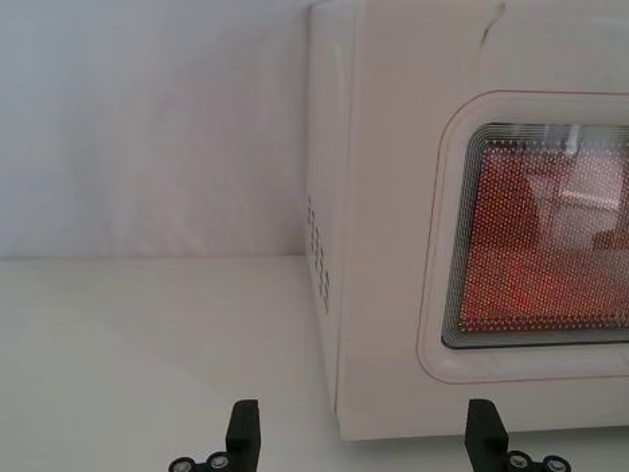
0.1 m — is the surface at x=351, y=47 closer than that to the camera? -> no
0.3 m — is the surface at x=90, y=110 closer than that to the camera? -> no
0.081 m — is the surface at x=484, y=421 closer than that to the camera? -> no
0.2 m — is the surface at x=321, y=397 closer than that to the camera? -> no
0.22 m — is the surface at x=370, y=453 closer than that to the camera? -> no
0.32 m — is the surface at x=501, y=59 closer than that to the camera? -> yes
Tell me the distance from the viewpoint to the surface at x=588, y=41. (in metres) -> 0.227
